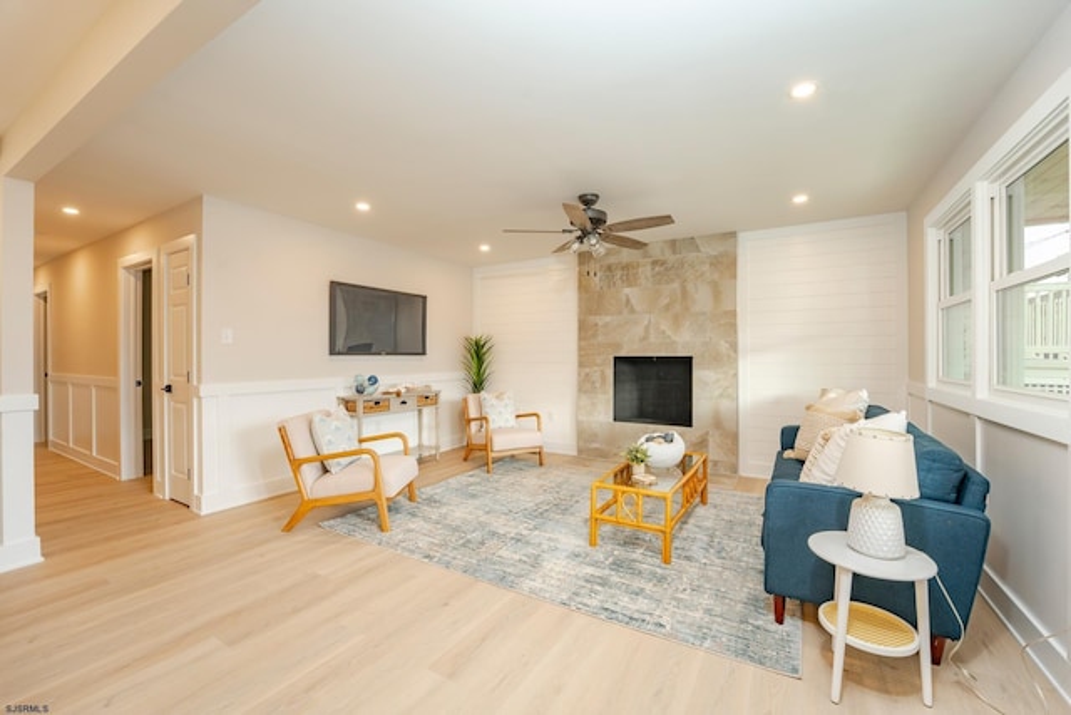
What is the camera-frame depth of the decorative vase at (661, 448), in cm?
328.3
